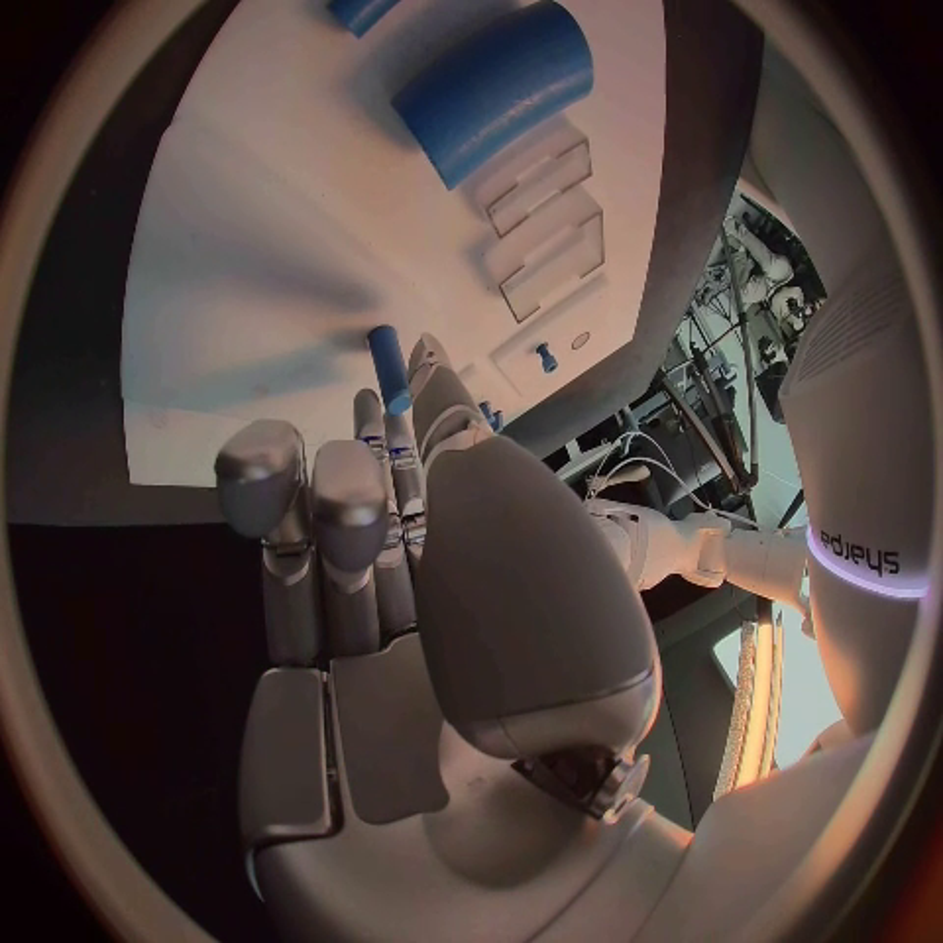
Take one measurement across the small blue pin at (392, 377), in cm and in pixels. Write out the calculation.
Real span: about 4.5 cm
Edges: (380, 327), (401, 413)
Apparent span = sqrt((401 - 380)^2 + (413 - 327)^2) = 89 px
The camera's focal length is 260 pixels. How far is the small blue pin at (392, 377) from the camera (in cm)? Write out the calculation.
Depth = focal length * real span / apparent span = 260 * 4.5 / 89 = 13.1 cm
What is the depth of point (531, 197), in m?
0.10
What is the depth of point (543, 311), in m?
0.19
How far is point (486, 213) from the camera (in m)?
0.11
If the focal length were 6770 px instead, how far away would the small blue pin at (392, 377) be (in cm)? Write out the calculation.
Depth = focal length * real span / apparent span = 6770 * 4.5 / 89 = 342.3 cm
